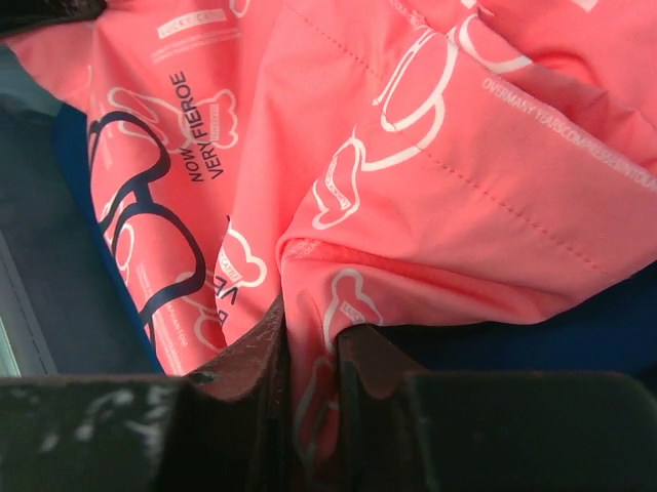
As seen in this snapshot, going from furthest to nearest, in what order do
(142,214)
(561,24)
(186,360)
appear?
1. (142,214)
2. (186,360)
3. (561,24)

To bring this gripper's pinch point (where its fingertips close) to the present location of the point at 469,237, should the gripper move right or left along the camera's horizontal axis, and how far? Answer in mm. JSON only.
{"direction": "right", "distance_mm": 41}

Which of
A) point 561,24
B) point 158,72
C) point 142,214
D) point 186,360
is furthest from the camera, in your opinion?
point 158,72

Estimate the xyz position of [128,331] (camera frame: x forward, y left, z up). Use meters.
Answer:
(0.233, 0.116, -0.048)

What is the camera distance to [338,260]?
11.5cm

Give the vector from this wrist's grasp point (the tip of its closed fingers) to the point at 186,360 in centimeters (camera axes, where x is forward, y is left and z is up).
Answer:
(0.4, 5.1, -2.2)

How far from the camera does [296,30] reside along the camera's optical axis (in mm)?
155

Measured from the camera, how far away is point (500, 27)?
0.429 feet

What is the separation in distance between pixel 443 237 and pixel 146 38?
0.598ft

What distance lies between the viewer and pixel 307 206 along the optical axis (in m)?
0.129

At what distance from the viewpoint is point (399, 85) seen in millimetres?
114

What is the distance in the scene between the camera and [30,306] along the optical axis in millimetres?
213

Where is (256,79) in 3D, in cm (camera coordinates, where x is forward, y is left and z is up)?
(18.6, 3.4, 7.9)

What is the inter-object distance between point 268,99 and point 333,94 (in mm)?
26

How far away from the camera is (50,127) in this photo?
31.0 cm

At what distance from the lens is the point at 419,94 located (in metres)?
0.108

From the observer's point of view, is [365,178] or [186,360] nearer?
[365,178]

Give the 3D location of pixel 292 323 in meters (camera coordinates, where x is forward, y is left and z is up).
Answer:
(0.109, 0.010, -0.020)

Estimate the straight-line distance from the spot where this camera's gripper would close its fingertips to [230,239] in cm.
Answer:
4.1

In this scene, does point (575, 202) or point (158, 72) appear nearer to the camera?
point (575, 202)

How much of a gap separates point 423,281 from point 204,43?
0.158 metres

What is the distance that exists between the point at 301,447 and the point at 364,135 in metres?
0.087

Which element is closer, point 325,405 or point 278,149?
point 325,405

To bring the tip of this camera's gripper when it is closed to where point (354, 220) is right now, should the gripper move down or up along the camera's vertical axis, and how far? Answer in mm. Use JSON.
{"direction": "up", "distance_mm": 28}

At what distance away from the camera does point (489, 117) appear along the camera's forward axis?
101 millimetres

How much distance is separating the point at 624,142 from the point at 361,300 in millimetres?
90

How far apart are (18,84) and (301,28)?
267 millimetres
